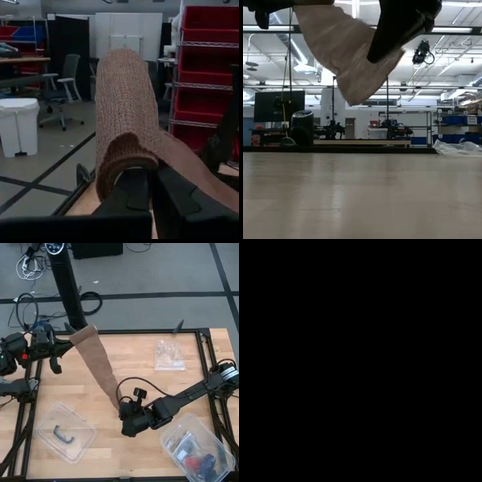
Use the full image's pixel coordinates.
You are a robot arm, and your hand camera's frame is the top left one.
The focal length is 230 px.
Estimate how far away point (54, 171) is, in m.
2.385
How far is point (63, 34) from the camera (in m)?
4.510
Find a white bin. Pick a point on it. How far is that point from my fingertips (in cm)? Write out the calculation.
Where the fingertips would meet: at (152, 169), depth ≈ 11.0 cm
White bin: at (17, 123), depth ≈ 248.3 cm
Forward = object depth − fingertip depth = 248.3 − 11.0 = 237.3 cm
Right of the fingertips ≈ -124.8 cm
Down from the fingertips ≈ -8.4 cm
Distance = √(forward² + right² + down²) = √(237.3² + (-124.8)² + (-8.4)²) = 268.2 cm
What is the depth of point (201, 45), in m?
1.870
